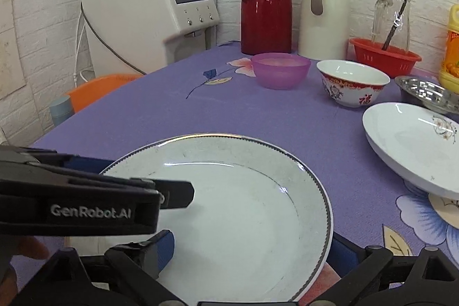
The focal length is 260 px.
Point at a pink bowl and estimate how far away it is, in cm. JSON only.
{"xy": [277, 70], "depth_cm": 36.3}
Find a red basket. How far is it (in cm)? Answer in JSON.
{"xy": [394, 61], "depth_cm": 45.4}
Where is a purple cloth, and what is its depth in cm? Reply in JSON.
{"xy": [148, 110], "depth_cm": 34.0}
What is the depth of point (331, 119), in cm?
31.4
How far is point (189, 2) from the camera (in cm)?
59.9
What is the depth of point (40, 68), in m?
0.64
